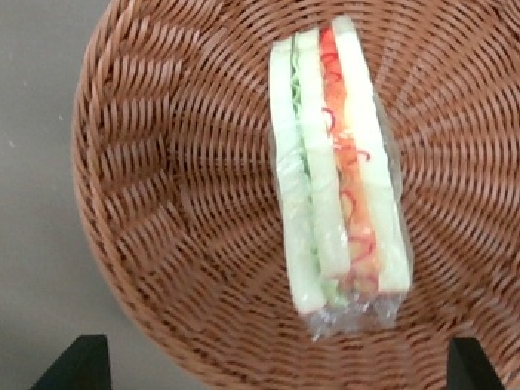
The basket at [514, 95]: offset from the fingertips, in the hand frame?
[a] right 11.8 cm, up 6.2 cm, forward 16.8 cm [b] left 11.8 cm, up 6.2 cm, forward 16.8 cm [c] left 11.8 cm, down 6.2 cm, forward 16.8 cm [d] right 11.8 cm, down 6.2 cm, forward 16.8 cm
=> [a] right 11.8 cm, up 6.2 cm, forward 16.8 cm
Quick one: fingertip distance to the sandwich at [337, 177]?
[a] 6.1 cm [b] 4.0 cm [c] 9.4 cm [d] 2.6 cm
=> [c] 9.4 cm
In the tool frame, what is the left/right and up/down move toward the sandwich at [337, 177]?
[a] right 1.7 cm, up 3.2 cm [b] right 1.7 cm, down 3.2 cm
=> [a] right 1.7 cm, up 3.2 cm
